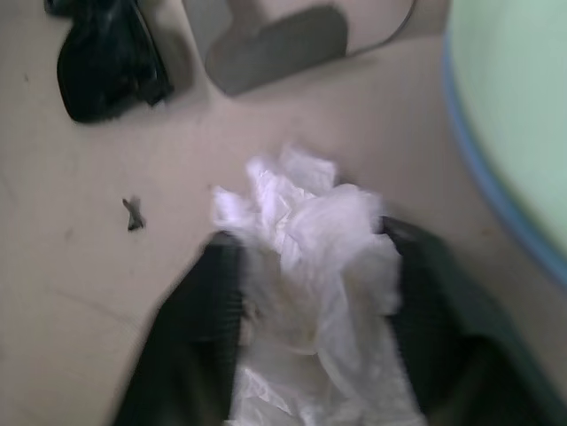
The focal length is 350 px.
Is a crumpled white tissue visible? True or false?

True.

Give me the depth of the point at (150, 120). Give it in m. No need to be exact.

0.15 metres.

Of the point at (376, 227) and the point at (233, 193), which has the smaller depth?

The point at (376, 227).

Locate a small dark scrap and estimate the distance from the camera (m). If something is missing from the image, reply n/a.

(133, 213), 0.13 metres

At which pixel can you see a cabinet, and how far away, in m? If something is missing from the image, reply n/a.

n/a

